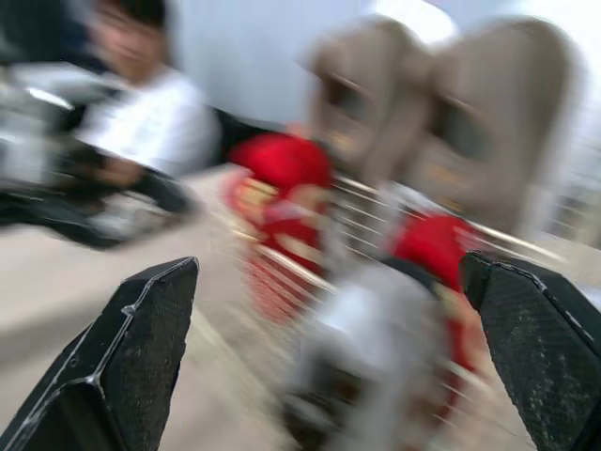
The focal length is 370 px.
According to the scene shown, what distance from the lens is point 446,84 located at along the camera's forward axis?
19.6cm

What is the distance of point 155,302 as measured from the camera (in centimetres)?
7.5

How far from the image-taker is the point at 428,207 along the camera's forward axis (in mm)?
239

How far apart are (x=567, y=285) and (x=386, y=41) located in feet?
0.724

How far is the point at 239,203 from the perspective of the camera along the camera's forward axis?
0.270 m

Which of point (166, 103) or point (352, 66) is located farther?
point (166, 103)

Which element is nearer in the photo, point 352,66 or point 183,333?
point 183,333

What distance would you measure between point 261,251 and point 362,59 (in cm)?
15.2

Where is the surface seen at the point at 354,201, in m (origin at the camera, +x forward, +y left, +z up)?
(0.295, -0.044, 0.022)

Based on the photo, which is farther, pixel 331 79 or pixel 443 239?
pixel 331 79

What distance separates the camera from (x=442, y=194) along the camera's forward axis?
0.239m

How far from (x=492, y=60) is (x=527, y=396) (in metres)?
0.161

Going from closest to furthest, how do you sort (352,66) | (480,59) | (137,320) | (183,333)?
1. (137,320)
2. (183,333)
3. (480,59)
4. (352,66)

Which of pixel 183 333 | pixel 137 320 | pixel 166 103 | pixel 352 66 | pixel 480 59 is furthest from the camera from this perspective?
pixel 166 103

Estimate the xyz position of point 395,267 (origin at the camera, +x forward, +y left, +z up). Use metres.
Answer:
(0.167, -0.044, -0.017)

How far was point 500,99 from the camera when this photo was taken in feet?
0.585

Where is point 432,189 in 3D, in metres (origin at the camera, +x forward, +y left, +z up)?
(0.242, -0.088, 0.026)

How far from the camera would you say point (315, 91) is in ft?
0.958

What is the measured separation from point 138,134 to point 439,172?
87.9cm

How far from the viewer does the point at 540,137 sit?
18.1 cm

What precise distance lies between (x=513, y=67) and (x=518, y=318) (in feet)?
0.482

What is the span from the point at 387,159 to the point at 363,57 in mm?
72

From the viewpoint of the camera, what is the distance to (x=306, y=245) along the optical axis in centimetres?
27.4
